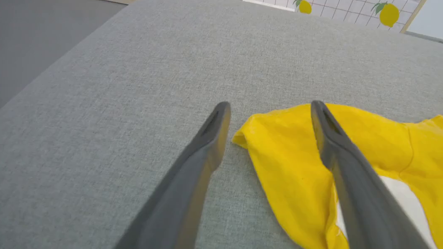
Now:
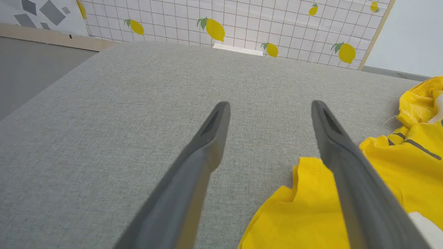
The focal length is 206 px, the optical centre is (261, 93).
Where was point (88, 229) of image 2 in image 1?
[140, 187]
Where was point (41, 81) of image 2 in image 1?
[75, 34]
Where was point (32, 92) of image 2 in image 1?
[67, 44]
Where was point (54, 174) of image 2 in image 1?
[101, 129]
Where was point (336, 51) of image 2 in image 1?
[377, 12]
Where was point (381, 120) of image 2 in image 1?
[441, 94]
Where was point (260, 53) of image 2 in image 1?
[293, 10]
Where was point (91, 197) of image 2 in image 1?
[140, 155]
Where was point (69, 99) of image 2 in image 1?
[107, 52]
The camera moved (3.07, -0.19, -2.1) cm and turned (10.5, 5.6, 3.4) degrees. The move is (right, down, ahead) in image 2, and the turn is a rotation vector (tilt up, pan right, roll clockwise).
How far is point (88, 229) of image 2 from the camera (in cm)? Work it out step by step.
Same point in image 1: (140, 187)
Lens distortion: too large to triangulate
Estimated depth ~ 13.9 cm
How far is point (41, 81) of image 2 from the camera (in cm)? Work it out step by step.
Same point in image 1: (75, 34)
Lens distortion: too large to triangulate
Estimated depth ~ 76.6 cm
